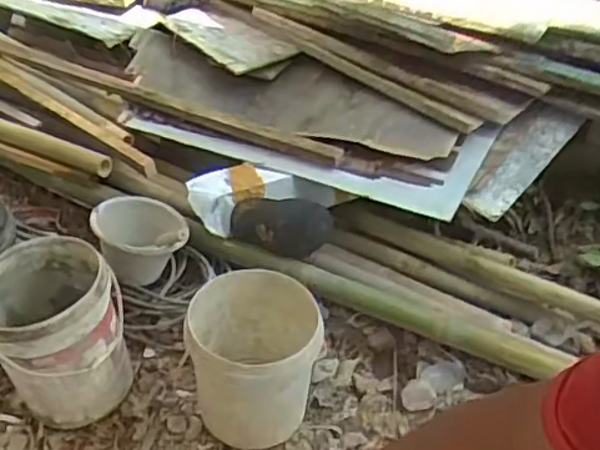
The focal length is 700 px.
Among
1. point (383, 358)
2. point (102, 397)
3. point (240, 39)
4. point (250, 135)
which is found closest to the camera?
point (102, 397)

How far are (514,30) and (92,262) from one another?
4.193ft

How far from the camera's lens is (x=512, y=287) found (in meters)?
1.876

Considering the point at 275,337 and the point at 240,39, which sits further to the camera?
the point at 240,39

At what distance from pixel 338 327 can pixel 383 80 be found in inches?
27.26

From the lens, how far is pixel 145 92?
232.2 centimetres

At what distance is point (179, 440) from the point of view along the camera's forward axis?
1696 mm

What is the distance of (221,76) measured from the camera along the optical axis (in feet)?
7.694

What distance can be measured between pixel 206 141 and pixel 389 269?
687 mm

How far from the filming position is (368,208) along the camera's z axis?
6.348 feet

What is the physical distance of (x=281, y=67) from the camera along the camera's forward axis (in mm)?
2201

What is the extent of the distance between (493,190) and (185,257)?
852 millimetres

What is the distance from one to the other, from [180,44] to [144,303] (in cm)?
118.1

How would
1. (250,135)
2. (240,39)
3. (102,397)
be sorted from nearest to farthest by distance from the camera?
(102,397)
(250,135)
(240,39)

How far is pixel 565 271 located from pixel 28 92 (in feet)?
6.641

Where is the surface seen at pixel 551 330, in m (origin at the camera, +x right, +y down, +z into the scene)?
(0.649, 0.273, 1.813)

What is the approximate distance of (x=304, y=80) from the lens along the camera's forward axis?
2.041 m

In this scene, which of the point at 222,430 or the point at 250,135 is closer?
the point at 222,430

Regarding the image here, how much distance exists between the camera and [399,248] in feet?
6.306

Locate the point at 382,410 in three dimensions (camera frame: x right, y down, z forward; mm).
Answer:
(204, 462, 1736)

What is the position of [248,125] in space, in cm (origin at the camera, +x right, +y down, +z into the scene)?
(-14.8, -28.9, 201.3)

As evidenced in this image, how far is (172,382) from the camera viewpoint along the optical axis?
1.830 metres

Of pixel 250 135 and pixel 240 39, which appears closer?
pixel 250 135
